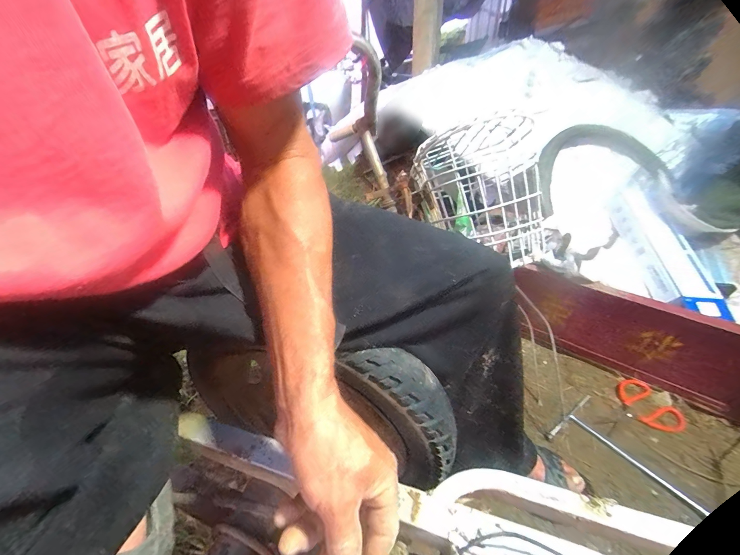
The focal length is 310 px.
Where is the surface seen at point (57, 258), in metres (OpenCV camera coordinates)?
(-0.128, -0.008, 0.129)

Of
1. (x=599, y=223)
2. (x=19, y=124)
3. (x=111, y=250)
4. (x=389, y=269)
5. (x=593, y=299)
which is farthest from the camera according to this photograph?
(x=599, y=223)

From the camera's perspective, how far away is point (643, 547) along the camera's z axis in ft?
0.86

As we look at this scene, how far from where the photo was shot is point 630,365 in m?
0.84

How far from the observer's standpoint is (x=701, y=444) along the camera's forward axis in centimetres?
73.0

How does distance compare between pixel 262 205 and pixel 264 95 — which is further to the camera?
pixel 262 205

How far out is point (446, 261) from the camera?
37.9 centimetres

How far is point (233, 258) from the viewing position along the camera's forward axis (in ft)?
1.05

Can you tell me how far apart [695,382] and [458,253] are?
0.84m

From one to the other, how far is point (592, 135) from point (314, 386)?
1.40 meters

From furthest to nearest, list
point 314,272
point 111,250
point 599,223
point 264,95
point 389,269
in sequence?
point 599,223 → point 389,269 → point 314,272 → point 264,95 → point 111,250

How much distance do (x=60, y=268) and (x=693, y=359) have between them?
1091 mm

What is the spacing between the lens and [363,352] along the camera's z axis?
0.36 m

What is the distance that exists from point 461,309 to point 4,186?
0.37 metres

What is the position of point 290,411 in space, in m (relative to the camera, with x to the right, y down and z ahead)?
(-0.060, 0.100, 0.236)

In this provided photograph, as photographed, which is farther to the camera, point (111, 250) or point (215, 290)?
point (215, 290)

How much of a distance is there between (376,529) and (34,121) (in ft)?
1.00

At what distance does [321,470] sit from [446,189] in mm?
739

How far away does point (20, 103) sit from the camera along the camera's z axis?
110 millimetres

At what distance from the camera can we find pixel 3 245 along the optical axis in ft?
0.39

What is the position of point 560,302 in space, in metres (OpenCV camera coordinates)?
(0.524, 0.068, 0.867)

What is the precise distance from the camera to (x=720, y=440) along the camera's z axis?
2.429 feet

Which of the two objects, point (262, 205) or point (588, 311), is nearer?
point (262, 205)
